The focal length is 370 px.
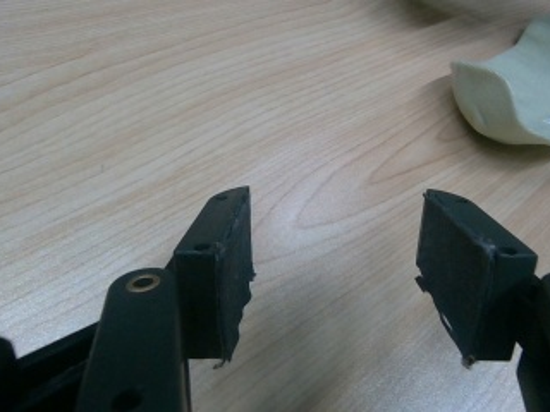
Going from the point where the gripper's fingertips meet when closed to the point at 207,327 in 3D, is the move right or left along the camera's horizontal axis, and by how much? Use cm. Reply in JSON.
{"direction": "left", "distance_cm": 3.2}

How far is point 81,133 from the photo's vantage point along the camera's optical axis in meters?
0.155

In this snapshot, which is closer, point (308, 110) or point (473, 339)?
point (473, 339)

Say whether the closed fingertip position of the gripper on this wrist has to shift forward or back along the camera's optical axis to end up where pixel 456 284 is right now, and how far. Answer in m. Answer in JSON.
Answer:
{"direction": "back", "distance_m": 0.032}

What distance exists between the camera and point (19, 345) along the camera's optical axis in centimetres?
10.6

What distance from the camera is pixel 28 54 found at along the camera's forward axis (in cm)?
18.1

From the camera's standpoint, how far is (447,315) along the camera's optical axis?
0.084 meters

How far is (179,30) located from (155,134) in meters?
0.082

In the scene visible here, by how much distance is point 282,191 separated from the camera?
5.81 inches

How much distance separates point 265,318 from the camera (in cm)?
11.7

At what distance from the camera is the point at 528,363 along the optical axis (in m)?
0.065

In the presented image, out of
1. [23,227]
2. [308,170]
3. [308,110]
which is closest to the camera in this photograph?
[23,227]

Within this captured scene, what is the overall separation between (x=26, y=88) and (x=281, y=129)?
110 millimetres

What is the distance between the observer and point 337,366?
11.0cm

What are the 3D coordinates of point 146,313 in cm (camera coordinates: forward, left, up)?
(6.3, 2.1, -1.8)

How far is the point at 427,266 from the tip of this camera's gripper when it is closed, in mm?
29

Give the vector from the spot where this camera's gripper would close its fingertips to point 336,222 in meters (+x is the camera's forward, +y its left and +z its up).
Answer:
(0.029, -0.005, 0.001)

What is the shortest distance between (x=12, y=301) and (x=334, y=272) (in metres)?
0.098

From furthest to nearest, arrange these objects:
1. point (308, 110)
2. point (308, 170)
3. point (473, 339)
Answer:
point (308, 110), point (308, 170), point (473, 339)

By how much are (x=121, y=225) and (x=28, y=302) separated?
0.112ft

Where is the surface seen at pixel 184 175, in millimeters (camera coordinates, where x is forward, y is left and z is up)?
(147, 35, 12)

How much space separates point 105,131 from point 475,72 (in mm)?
163

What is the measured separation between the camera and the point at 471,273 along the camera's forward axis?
0.245ft

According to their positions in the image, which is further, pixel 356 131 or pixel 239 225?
pixel 356 131

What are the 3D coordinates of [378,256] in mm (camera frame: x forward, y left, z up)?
(134, -38, -19)

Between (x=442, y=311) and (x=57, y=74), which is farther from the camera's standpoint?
(x=57, y=74)

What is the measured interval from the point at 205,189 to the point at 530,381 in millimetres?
115
